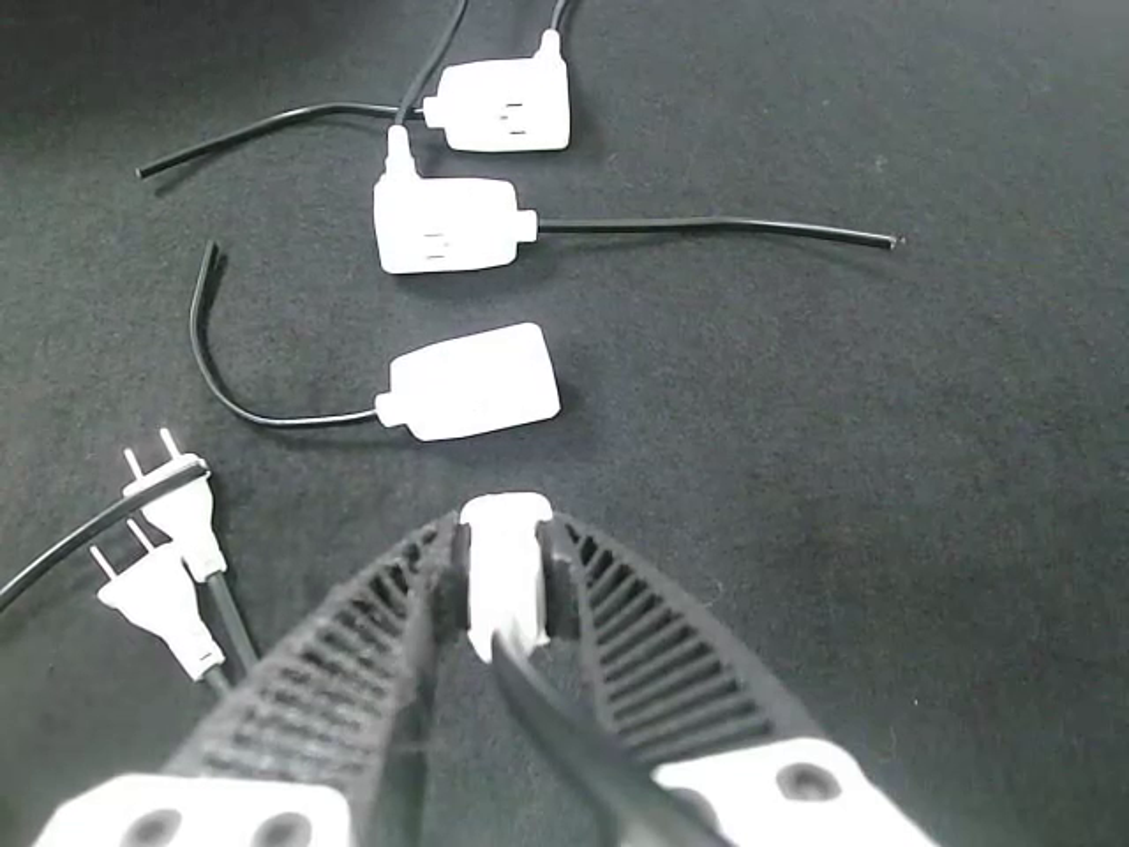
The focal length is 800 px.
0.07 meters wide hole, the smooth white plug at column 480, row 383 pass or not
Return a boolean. true
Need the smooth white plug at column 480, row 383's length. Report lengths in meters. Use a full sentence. In the real world, the longest dimension of the smooth white plug at column 480, row 383 is about 0.06 meters.
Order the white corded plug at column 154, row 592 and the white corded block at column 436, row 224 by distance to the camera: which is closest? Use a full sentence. Weighing the white corded plug at column 154, row 592 against the white corded block at column 436, row 224 for camera distance, the nearer is the white corded plug.
